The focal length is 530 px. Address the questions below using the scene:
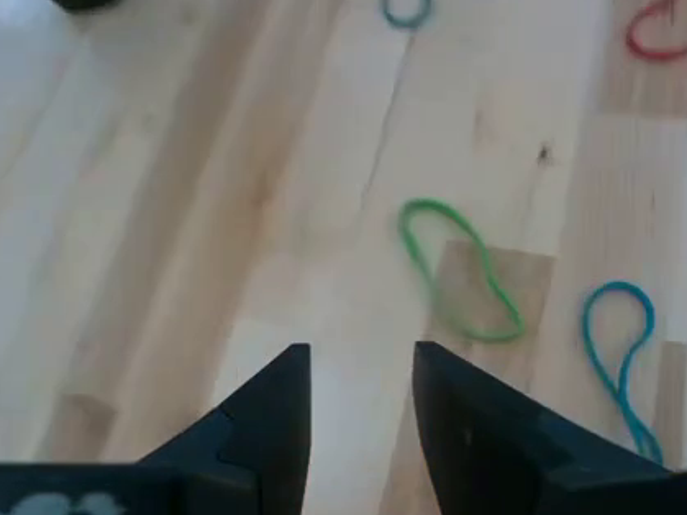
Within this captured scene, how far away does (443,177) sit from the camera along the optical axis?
0.256 m

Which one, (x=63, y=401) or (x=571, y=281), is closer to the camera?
(x=571, y=281)

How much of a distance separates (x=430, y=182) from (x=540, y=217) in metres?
0.052

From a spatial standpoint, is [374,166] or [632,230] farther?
[374,166]

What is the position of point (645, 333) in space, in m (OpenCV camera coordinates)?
(0.118, 0.030, 0.212)

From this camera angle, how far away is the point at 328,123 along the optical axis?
281mm

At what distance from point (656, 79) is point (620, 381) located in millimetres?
140

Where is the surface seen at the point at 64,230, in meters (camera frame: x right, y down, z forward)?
(-0.160, -0.015, 0.296)

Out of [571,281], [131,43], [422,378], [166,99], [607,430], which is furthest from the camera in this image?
[131,43]

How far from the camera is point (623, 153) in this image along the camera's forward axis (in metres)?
0.240

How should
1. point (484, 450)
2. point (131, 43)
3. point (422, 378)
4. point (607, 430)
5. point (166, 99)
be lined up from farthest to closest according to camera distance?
point (131, 43) > point (166, 99) > point (607, 430) > point (422, 378) > point (484, 450)

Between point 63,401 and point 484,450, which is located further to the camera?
point 63,401

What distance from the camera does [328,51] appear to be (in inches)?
11.78

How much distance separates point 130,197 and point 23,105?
122 millimetres

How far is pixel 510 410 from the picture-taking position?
75 millimetres

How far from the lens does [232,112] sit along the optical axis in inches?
11.78

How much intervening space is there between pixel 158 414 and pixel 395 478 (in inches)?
4.49

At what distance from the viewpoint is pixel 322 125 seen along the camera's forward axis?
0.282 meters

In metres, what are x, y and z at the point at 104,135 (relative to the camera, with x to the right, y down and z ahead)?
(-0.145, -0.074, 0.315)

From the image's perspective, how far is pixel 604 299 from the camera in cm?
22.0

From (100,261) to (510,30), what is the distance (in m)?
0.247

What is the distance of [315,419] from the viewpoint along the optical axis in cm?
22.8

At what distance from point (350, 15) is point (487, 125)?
0.356ft
